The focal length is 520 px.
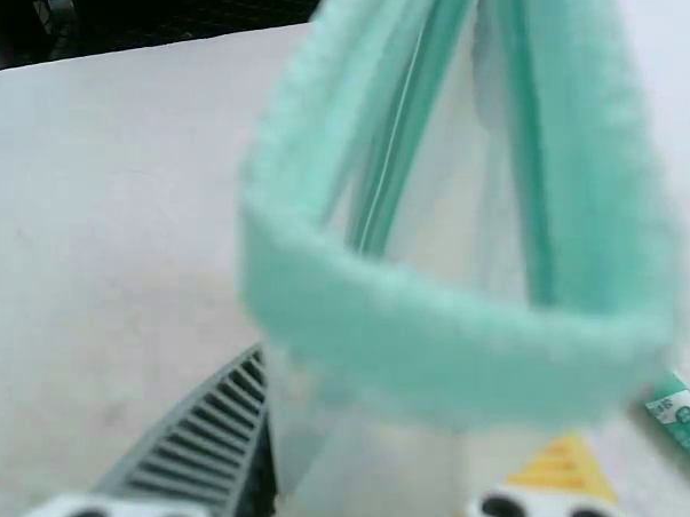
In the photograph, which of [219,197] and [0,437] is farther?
[219,197]

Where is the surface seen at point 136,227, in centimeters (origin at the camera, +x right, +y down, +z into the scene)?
(-12.2, -1.8, 30.4)

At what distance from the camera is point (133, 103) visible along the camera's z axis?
367mm

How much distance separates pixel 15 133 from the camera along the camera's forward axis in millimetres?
347

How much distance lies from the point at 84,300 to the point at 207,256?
67 millimetres

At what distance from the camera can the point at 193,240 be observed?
0.979 ft

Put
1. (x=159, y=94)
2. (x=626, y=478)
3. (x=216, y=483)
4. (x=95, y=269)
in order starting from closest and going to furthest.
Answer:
(x=216, y=483) → (x=626, y=478) → (x=95, y=269) → (x=159, y=94)

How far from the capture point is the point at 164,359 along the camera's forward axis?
0.840 ft

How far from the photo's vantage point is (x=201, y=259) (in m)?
0.29

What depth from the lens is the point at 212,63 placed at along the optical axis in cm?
39.3

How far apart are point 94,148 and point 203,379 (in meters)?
0.19

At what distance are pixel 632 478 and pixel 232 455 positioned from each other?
209 millimetres

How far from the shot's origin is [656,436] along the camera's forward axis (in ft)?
0.77

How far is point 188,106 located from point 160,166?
0.06 meters

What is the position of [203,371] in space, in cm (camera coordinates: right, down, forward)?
(-6.9, 5.5, 25.3)

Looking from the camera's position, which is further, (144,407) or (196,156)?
(196,156)

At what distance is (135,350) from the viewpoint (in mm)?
259

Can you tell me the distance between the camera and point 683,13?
440 mm

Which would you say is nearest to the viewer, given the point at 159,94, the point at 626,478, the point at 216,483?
the point at 216,483

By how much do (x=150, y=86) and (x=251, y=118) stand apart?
84 millimetres

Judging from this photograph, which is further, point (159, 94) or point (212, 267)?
point (159, 94)

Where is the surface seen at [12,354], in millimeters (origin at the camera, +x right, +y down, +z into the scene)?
(-165, 47, 257)

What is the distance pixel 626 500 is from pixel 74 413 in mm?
247
